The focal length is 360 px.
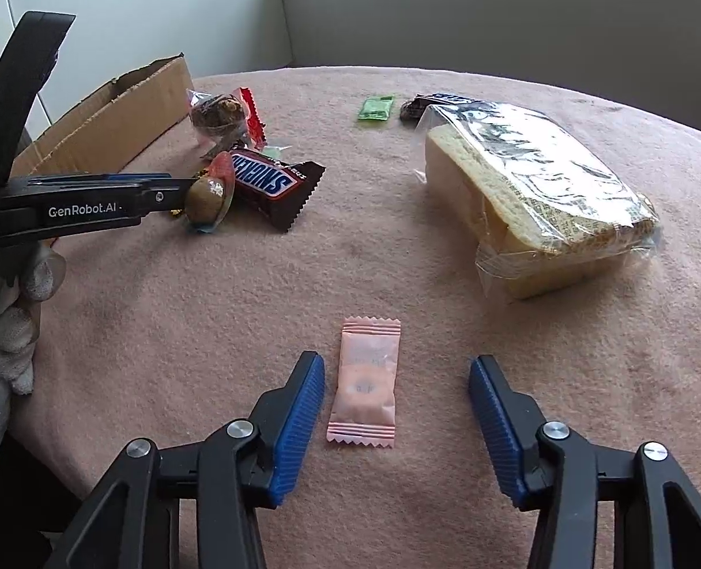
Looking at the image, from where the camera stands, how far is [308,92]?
299 mm

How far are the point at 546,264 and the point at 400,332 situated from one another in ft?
0.199

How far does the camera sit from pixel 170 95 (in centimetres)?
28.9

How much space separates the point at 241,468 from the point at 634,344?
146mm

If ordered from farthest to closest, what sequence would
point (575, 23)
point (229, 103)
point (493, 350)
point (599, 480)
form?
point (575, 23) > point (229, 103) > point (493, 350) > point (599, 480)

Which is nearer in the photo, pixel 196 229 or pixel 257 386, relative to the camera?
pixel 257 386

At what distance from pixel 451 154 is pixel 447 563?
0.531 feet

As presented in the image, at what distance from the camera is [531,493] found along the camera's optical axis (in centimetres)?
5.9

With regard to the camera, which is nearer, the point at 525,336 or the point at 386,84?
the point at 525,336

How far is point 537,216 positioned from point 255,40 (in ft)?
2.607

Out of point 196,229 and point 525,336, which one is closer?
point 525,336

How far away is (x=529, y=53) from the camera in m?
0.551

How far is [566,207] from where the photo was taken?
117mm

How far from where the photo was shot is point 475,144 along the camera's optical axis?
0.144 m

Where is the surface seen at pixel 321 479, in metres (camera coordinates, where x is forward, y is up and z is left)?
(0.105, -0.065, 0.011)

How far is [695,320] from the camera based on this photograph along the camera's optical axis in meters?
0.106

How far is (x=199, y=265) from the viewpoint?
0.572 ft

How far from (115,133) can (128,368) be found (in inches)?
9.02

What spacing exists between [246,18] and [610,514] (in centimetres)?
88.9

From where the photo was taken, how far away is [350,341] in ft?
0.440

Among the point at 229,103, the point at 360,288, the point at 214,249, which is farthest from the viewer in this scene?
the point at 229,103

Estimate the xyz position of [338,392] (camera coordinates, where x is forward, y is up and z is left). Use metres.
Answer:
(0.121, -0.038, 0.005)

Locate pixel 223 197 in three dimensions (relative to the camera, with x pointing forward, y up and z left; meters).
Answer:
(0.185, 0.047, 0.072)
